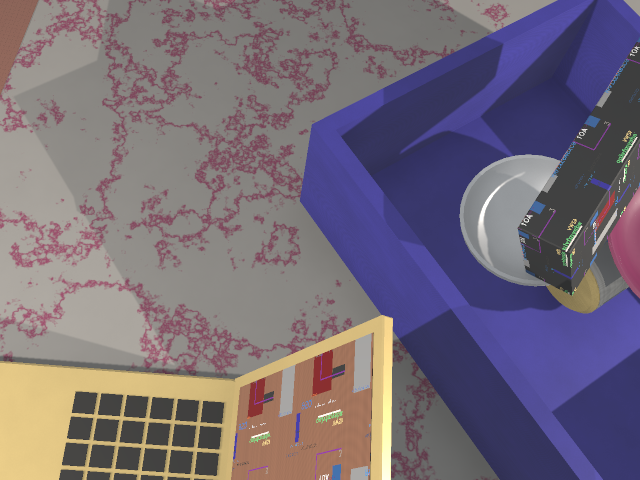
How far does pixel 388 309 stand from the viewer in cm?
64.1

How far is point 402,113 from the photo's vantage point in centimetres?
64.0

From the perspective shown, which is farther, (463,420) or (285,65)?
(285,65)

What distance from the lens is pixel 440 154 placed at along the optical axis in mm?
731

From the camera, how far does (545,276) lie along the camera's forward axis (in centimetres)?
57.8

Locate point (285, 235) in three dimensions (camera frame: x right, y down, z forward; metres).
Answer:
(-0.030, -0.004, 0.684)

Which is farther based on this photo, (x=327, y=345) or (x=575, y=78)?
(x=575, y=78)

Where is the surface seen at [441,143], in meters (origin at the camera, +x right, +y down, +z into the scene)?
(0.112, -0.089, 0.737)

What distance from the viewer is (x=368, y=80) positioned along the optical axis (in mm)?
763

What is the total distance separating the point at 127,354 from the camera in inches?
24.62

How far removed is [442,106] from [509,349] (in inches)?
8.32

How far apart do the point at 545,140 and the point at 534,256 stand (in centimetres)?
23.0

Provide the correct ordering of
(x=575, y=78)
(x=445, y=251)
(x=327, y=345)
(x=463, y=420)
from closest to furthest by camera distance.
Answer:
1. (x=327, y=345)
2. (x=463, y=420)
3. (x=445, y=251)
4. (x=575, y=78)

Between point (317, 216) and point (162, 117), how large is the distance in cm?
17.3

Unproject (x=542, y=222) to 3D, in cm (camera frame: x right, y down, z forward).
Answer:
(14.6, -1.1, 52.1)

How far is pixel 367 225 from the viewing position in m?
0.594

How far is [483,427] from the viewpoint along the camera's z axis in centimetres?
59.0

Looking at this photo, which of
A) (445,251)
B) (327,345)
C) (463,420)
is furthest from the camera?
(445,251)

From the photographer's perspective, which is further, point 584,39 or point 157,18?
point 157,18

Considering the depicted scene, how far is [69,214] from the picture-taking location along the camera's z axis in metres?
0.672

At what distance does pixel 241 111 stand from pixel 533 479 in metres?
0.402

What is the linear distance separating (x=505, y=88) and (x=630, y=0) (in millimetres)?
224

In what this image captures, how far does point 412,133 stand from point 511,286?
15.6 centimetres
